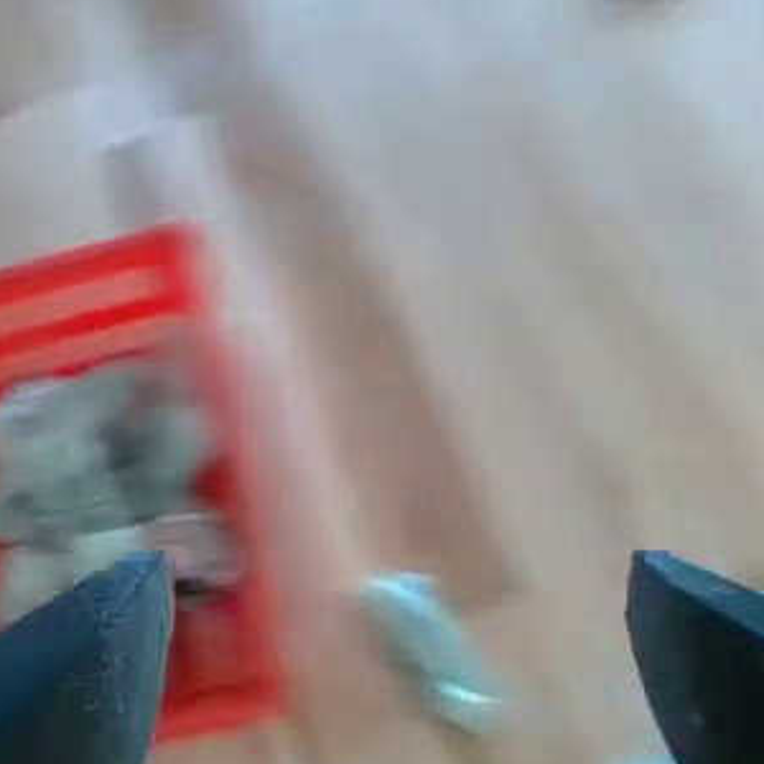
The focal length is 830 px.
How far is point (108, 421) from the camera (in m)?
0.28
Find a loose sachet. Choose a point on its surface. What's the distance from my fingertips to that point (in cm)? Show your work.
Where the fingertips would meet: at (410, 581), depth ≈ 10.9 cm
Loose sachet: at (426, 648), depth ≈ 25.9 cm
Ahead = object depth - fingertip depth = 25.9 - 10.9 = 15.0 cm
Right of the fingertips ≈ 1.9 cm
Down from the fingertips ≈ 4.7 cm
Distance = √(ahead² + right² + down²) = √(15.0² + 1.9² + 4.7²) = 15.8 cm
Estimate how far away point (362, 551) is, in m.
0.28
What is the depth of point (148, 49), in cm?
36.1
